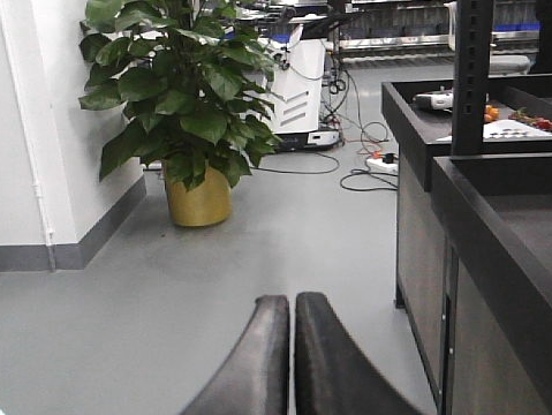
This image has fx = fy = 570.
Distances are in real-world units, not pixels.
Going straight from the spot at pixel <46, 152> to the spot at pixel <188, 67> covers 0.59 meters.
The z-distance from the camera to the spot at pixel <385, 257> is 2.37 meters.
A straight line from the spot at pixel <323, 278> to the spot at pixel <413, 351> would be 0.45 meters long.
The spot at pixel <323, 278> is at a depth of 2.10 meters.
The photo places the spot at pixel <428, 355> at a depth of 1.51 meters.
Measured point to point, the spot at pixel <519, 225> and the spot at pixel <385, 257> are 1.49 meters apart.
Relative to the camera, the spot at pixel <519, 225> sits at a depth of 0.89 meters.
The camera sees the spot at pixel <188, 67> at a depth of 2.02 meters.
